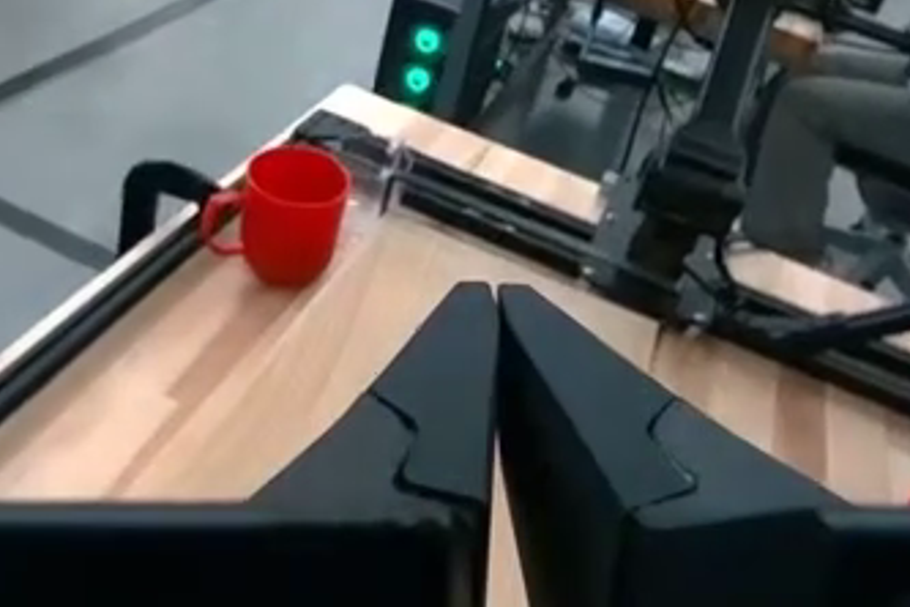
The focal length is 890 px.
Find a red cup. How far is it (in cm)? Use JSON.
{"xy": [291, 203], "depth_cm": 70.1}
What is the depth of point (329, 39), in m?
3.248
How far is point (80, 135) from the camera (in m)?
2.395
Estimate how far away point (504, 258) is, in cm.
86.3
